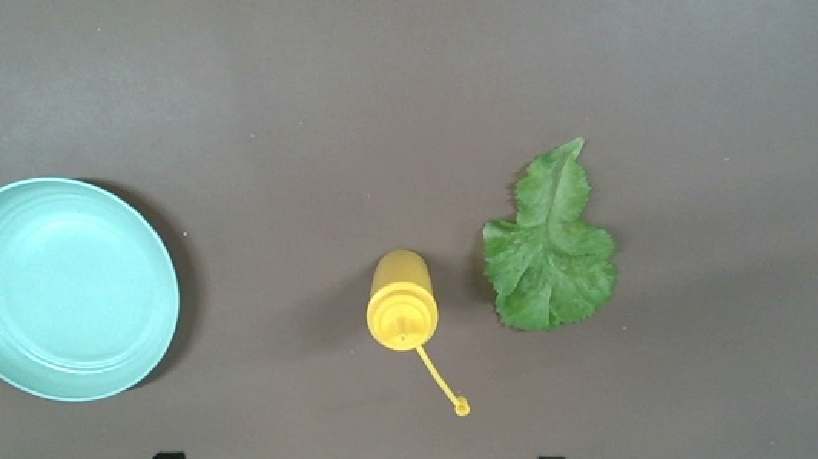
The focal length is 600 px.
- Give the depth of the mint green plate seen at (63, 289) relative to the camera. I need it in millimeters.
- approx. 525 mm
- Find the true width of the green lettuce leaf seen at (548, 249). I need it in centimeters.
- approx. 9.5 cm
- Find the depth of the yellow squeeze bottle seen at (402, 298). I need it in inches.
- approx. 15.2 in
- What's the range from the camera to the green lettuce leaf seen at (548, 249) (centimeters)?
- approx. 52.0 cm
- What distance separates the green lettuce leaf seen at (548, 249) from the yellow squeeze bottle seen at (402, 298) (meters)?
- approx. 0.187 m
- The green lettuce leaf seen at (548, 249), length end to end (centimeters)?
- approx. 14.2 cm
